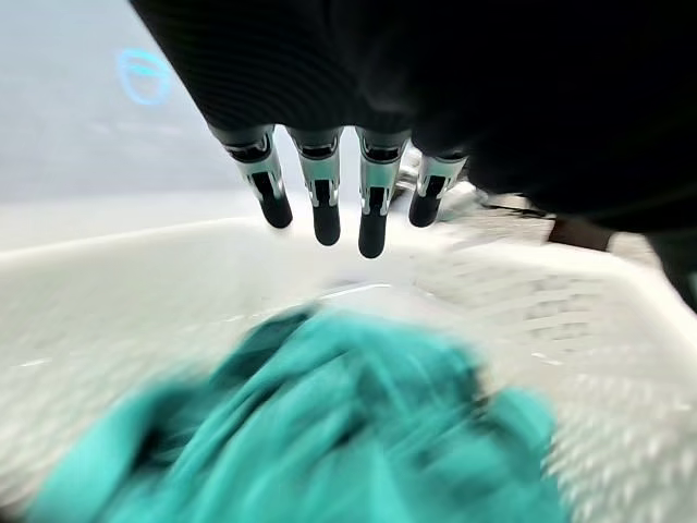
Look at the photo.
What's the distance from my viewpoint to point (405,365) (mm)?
Somewhere near 182 millimetres.
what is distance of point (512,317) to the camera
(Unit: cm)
I'd say 22.8 centimetres.
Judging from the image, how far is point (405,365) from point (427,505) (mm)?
~65 millimetres
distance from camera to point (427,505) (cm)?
Looks like 13.1 centimetres.
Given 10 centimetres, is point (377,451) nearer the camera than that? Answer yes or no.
No
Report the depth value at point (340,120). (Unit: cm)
8.5 centimetres.
